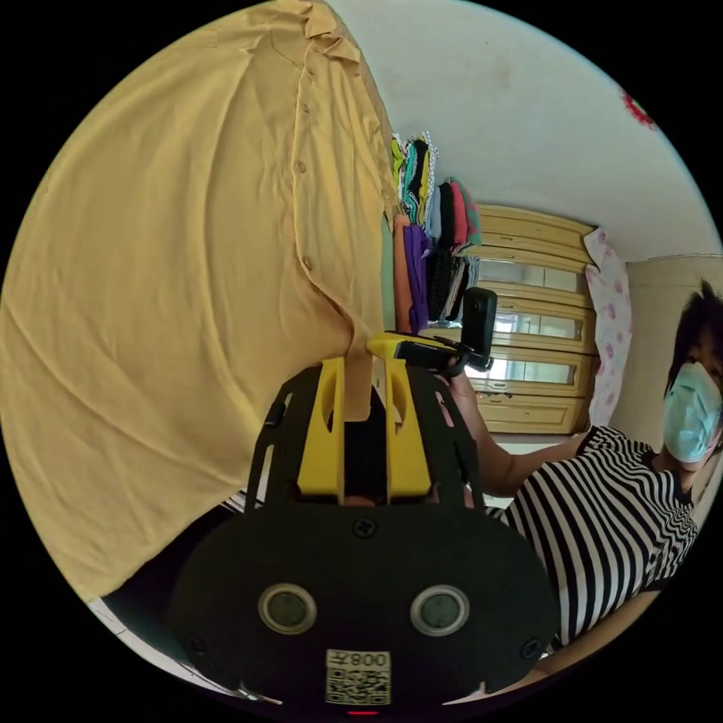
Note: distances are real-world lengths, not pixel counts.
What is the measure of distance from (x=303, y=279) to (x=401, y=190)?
0.752 m

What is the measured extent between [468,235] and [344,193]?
1.029 meters

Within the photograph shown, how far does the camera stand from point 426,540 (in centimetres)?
4.3

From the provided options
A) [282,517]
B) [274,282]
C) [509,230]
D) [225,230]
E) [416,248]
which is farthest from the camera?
[509,230]

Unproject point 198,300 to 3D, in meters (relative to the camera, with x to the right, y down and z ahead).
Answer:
(-0.100, -0.041, 0.100)

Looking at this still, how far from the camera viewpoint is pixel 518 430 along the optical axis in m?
1.465

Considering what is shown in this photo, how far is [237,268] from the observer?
0.401 ft

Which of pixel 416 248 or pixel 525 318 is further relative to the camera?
pixel 525 318

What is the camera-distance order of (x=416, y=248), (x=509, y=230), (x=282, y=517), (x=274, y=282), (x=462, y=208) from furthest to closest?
(x=509, y=230)
(x=462, y=208)
(x=416, y=248)
(x=274, y=282)
(x=282, y=517)

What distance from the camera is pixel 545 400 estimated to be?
1.339 meters

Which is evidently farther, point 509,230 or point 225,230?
point 509,230

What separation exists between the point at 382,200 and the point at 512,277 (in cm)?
130.2

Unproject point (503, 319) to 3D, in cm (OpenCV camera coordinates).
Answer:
(99.0, -35.6, 130.9)

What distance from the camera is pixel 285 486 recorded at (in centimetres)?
6.1

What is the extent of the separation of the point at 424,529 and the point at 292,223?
0.752ft

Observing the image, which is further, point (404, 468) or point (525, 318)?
point (525, 318)

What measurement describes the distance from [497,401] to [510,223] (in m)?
1.347

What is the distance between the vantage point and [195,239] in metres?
0.086

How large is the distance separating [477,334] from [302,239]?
0.740ft

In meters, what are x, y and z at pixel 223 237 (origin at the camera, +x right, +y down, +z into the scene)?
(-0.094, -0.087, 0.104)

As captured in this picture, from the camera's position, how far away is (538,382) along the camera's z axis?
133.1cm

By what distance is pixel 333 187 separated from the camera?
0.212m

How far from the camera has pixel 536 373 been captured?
1.326 meters
